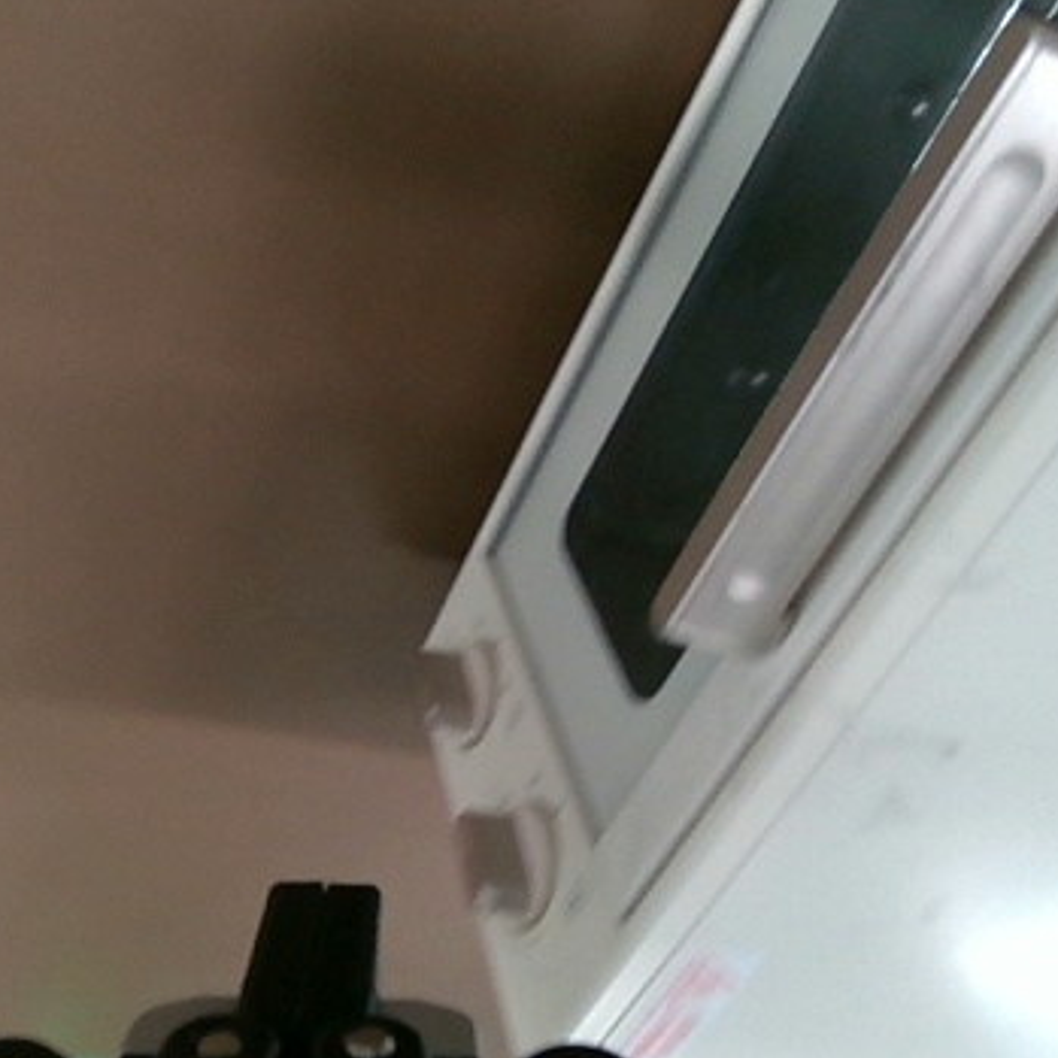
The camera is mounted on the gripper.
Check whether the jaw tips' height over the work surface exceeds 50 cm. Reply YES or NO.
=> NO
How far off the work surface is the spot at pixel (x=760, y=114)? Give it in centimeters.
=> 5.8 cm
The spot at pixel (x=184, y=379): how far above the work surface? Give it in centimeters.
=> 0.0 cm
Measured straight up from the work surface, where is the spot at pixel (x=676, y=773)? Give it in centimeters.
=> 18.8 cm
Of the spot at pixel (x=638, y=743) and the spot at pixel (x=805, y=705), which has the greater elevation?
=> the spot at pixel (x=805, y=705)
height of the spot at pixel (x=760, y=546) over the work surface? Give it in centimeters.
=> 19.1 cm
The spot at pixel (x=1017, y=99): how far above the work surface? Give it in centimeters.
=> 18.9 cm
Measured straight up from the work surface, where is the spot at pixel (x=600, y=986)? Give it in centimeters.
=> 20.7 cm
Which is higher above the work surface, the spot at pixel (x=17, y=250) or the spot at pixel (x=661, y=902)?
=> the spot at pixel (x=661, y=902)
